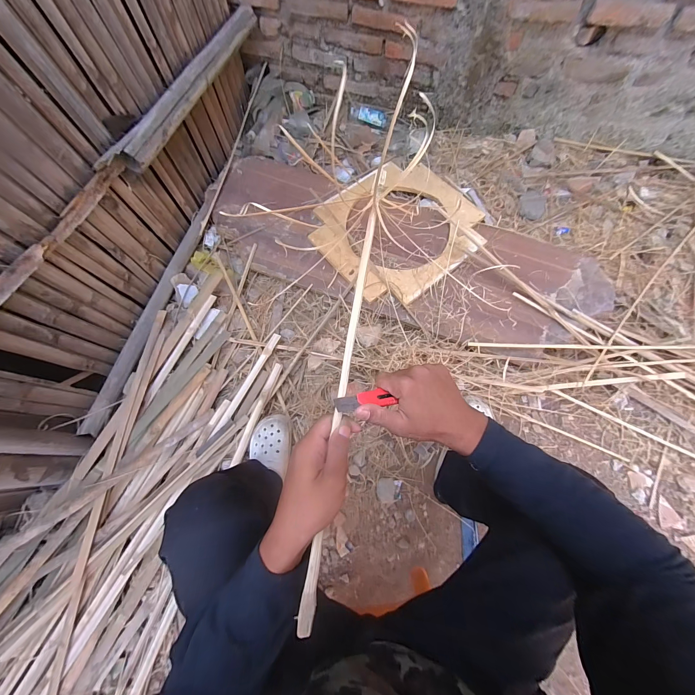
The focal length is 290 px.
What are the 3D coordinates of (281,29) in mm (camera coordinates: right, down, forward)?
(-230, -1106, 1025)

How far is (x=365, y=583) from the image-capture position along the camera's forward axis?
69.8 centimetres

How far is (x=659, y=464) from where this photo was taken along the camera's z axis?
761 millimetres

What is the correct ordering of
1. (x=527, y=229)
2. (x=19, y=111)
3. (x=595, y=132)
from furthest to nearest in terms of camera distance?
(x=595, y=132), (x=527, y=229), (x=19, y=111)

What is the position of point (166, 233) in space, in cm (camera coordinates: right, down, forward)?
(-54.7, -34.5, 88.9)

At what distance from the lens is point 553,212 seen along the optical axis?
0.981 metres

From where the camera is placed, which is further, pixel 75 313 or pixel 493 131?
pixel 493 131

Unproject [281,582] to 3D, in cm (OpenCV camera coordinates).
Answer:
(-6.2, 22.0, 27.6)

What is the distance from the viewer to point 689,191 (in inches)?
40.10

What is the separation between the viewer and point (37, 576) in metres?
0.609

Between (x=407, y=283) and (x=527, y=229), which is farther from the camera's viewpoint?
(x=527, y=229)

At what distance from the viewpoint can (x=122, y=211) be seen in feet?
2.448

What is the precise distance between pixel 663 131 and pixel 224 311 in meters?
1.589

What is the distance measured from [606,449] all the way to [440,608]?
0.658 metres

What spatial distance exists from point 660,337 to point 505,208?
591mm

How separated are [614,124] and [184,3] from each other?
1.380 m

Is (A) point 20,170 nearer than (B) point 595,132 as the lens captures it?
Yes

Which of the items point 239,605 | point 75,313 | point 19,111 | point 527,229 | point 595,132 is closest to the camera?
point 239,605

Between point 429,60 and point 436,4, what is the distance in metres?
0.124

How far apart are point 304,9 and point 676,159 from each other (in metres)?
1.392

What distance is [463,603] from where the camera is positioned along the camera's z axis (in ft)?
1.375

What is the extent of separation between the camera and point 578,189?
102.7 cm

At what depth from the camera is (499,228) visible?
921 mm
